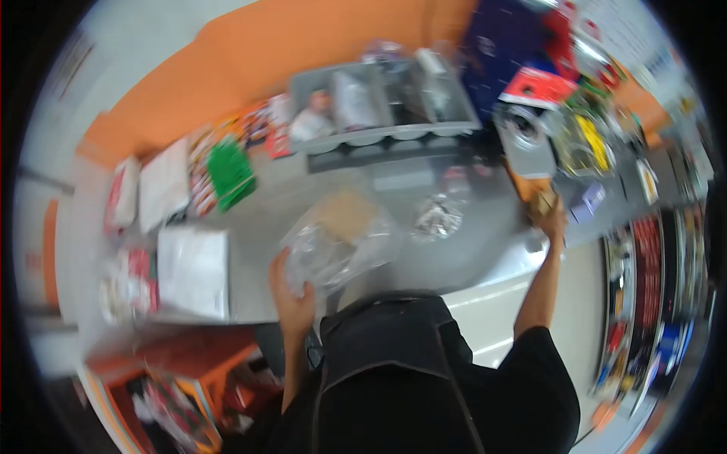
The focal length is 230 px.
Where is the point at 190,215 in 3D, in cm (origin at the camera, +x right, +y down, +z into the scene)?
(-57.5, -4.8, 58.9)

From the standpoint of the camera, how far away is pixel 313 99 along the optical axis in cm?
59.9

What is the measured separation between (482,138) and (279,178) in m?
0.890

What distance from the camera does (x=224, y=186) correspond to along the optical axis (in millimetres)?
590

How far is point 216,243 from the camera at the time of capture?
54.0 centimetres

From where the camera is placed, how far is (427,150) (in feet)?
2.200

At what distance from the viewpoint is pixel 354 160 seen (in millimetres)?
676

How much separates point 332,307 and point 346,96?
65.4cm

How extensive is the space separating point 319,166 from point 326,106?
0.630 ft

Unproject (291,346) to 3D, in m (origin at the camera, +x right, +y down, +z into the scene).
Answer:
(-0.124, 0.189, 0.331)

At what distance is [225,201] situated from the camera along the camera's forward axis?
0.598 metres

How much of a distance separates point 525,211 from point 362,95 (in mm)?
582

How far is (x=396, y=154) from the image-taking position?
2.200 ft

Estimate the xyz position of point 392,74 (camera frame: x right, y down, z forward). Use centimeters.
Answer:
(7.1, -44.6, 55.2)

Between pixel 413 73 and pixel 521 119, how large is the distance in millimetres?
344

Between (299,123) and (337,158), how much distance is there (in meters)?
0.168

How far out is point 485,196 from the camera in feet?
2.306

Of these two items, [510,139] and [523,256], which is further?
[523,256]

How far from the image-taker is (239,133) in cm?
59.9

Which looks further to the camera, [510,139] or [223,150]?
[223,150]
